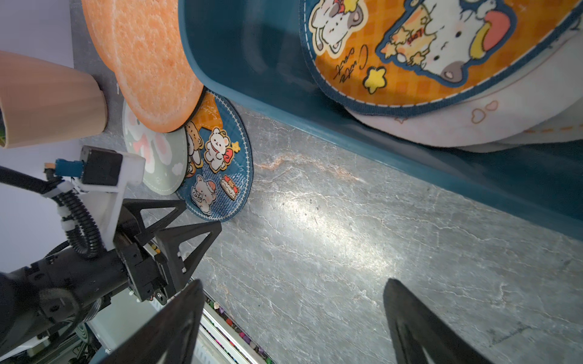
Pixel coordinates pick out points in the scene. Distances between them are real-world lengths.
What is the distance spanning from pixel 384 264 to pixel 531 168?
0.125 m

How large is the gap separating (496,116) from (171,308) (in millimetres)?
198

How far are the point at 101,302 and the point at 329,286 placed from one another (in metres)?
0.234

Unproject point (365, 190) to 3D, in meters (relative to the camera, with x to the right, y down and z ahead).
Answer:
(0.069, 0.010, 0.192)

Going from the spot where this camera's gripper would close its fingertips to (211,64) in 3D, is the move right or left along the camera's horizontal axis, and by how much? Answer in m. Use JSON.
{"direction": "left", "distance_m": 0.066}

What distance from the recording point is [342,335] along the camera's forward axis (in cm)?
23.9

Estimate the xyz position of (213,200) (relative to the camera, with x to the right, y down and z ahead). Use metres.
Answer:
(-0.111, 0.029, 0.289)

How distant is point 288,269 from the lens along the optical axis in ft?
0.835

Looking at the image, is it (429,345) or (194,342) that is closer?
(429,345)

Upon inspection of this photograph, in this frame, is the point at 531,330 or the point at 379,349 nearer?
the point at 531,330

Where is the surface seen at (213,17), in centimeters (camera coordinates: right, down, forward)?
(-6.7, -13.0, 17.7)

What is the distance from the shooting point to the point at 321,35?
0.541 feet

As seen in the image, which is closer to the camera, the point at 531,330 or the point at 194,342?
the point at 194,342

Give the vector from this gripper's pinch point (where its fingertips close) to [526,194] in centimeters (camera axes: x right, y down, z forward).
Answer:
(11.5, -4.3, 0.4)

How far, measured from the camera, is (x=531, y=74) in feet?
0.378

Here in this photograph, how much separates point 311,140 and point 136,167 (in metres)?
0.176

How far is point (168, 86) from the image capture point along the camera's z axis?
0.272 m

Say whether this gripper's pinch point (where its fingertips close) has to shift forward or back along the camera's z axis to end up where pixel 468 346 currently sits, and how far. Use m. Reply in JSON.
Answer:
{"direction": "back", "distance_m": 0.032}

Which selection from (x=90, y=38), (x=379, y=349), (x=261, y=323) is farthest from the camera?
(x=90, y=38)

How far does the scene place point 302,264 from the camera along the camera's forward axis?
0.243 meters

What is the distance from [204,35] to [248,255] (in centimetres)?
23.8

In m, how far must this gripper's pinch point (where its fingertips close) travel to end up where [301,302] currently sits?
0.187

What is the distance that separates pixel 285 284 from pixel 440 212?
19.0 cm

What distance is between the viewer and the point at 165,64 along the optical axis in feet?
0.874

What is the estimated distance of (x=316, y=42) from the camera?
169mm

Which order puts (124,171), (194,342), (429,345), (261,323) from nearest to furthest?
(429,345) → (194,342) → (124,171) → (261,323)

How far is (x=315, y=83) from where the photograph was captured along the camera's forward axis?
19.0cm
